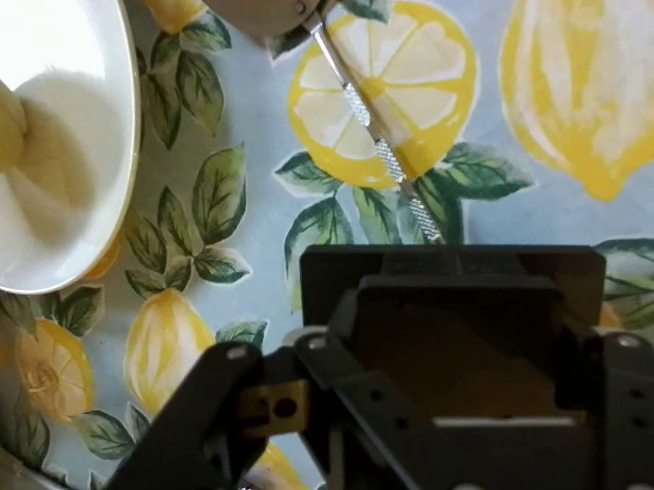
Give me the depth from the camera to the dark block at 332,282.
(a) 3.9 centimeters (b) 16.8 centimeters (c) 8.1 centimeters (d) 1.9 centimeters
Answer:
(b) 16.8 centimeters
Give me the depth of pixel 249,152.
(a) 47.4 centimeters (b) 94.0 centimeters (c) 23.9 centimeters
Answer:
(c) 23.9 centimeters
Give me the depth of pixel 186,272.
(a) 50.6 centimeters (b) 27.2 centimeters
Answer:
(b) 27.2 centimeters
